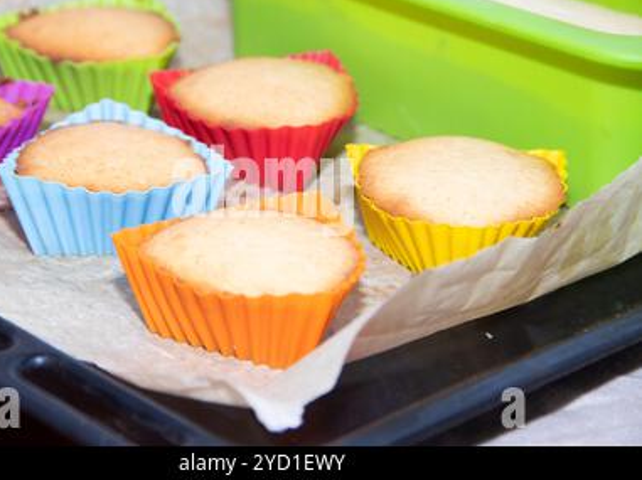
Q: Estimate the actual length of the muffin in blue cup at [107, 179].
A: It's 6.9 cm long.
Q: In the real world, how wide is the red silicone cup at [258, 142]?
A: Maybe 5.7 cm.
Q: Looking at this picture, how long is the cupcake at [243, 278]?
A: Roughly 6.5 cm.
Q: Estimate the actual length of the blue silicone cup at [105, 209].
A: Somewhere around 6.9 cm.
Q: Compare the depth of the red silicone cup at [258, 142] and the silicone baking cup at [228, 310]; which is closer to the camera?
A: The silicone baking cup, it seems.
